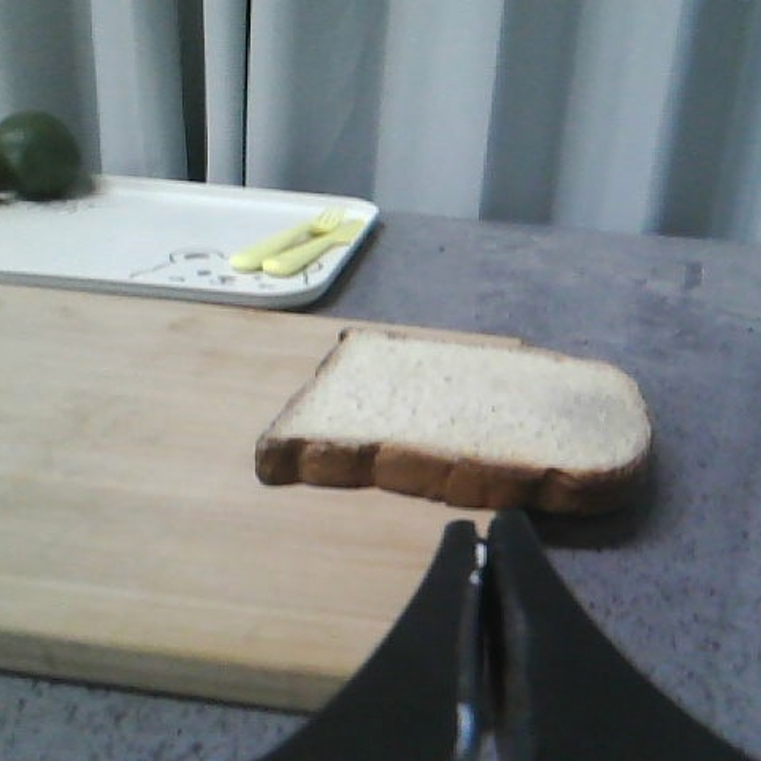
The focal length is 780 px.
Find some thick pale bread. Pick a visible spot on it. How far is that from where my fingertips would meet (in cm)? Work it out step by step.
Where the fingertips would meet: pixel (498, 576), depth ≈ 11.7 cm
Thick pale bread: pixel (460, 424), depth ≈ 29.0 cm
Ahead = object depth - fingertip depth = 29.0 - 11.7 = 17.3 cm
Right of the fingertips ≈ -1.0 cm
Down from the fingertips ≈ -0.9 cm
Straight-line distance = √(ahead² + right² + down²) = √(17.3² + (-1.0)² + (-0.9)²) = 17.4 cm
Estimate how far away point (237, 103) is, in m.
0.718
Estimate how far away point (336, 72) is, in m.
0.728
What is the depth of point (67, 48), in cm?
74.7
